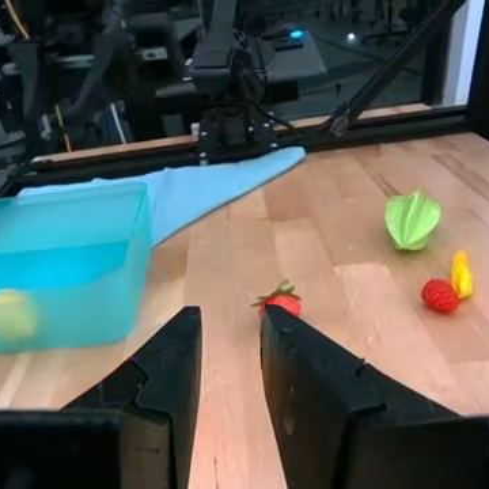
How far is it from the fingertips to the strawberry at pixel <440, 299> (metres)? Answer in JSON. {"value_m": 0.284}
